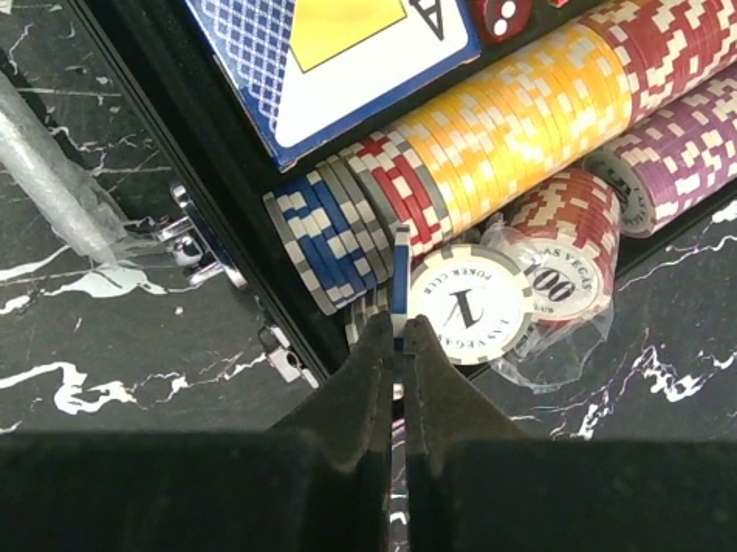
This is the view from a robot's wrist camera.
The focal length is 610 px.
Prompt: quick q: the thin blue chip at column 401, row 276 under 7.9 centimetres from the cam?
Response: No.

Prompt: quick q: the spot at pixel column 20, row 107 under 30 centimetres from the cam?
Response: Yes.

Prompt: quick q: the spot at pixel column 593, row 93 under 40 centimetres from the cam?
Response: Yes.

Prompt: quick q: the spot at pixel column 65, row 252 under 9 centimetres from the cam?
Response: No.

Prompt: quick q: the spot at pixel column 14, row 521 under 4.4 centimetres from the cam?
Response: Yes.

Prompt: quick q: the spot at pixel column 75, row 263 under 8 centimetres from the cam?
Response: No.

